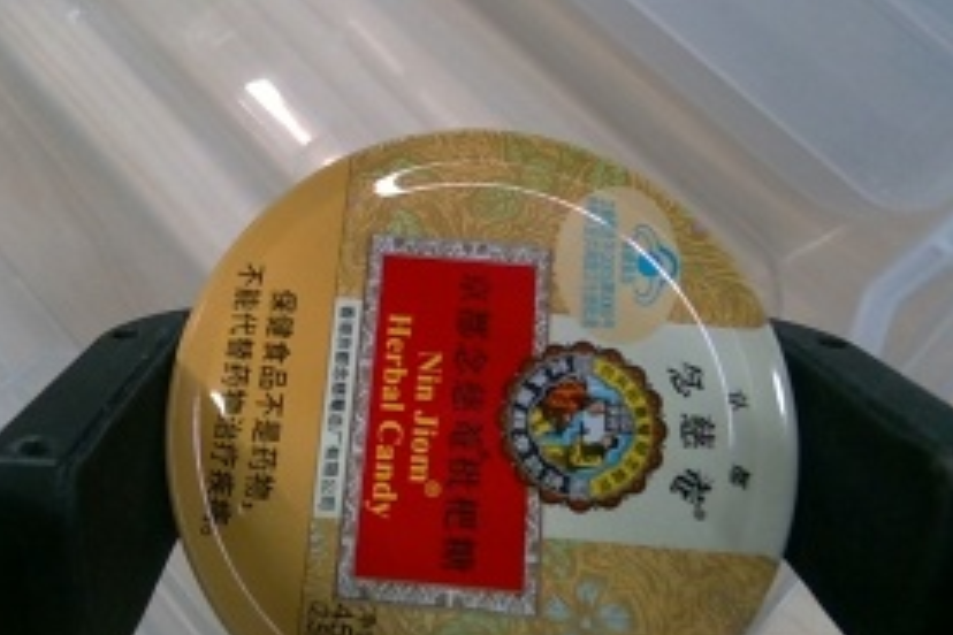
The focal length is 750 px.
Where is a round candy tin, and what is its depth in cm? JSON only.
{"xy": [485, 460], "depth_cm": 6.9}
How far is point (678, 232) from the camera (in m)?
0.07
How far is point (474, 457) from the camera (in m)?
0.07
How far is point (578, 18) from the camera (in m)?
0.26
